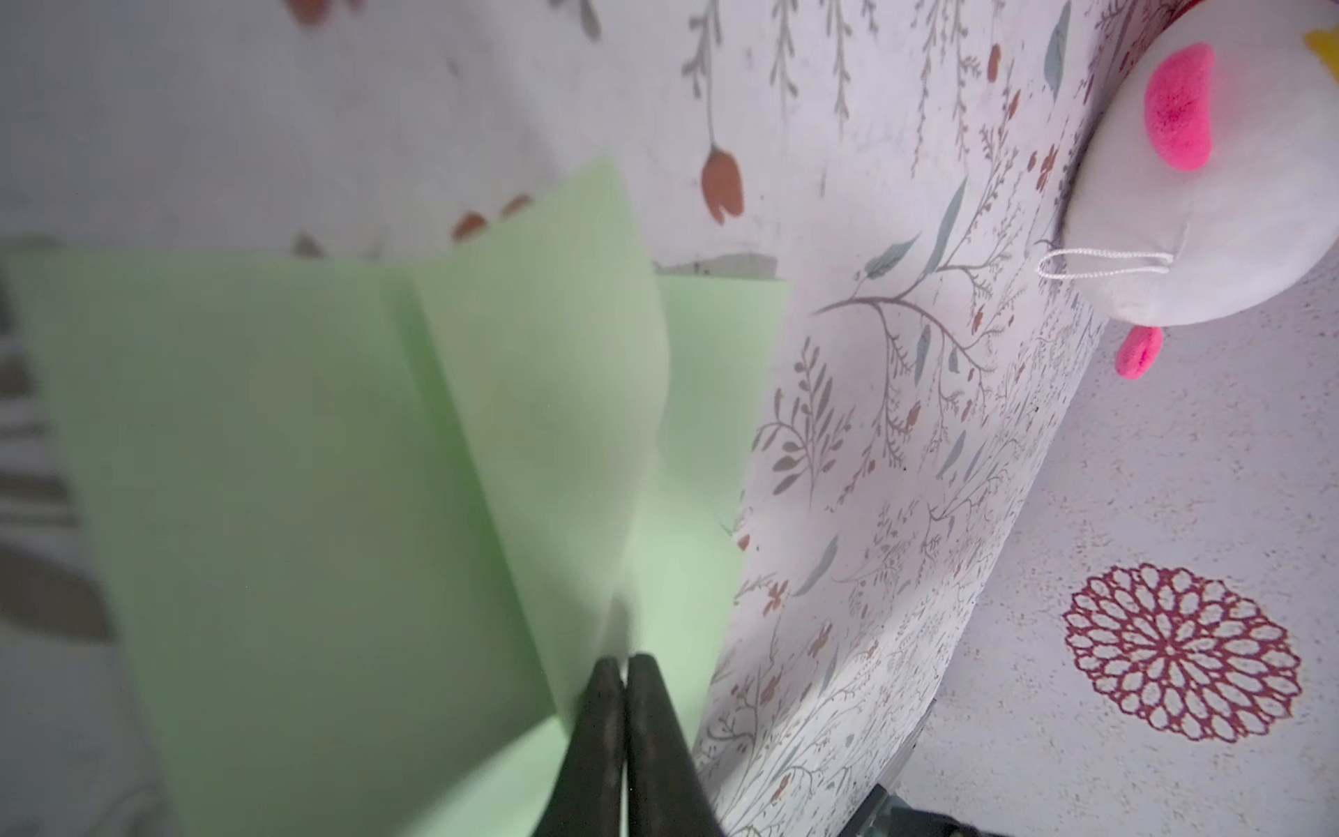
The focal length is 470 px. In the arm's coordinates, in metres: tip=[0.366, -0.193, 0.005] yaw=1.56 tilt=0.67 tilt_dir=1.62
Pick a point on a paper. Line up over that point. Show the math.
Paper: pixel (289, 471)
Spot straight below the gripper: (606, 661)
Error right in the image ~ -0.041 m
Error up in the image ~ 0.060 m
Image right, in the arm's axes = (cos(yaw), sin(yaw)) = (cos(1.56), sin(1.56)) = (0.011, 1.000)
Image up, in the arm's axes = (-sin(yaw), cos(yaw)) = (-1.000, 0.011)
Move = error right * image right + error up * image up = -0.041 * (0.011, 1.000) + 0.060 * (-1.000, 0.011) = (-0.060, -0.040) m
Target = tip + move = (0.366, -0.193) + (-0.060, -0.040) = (0.306, -0.233) m
Distance to move = sqrt((-0.060)**2 + (-0.040)**2) = 0.072 m
Already lined up (within 0.02 m)? 0.072 >= 0.02, so no
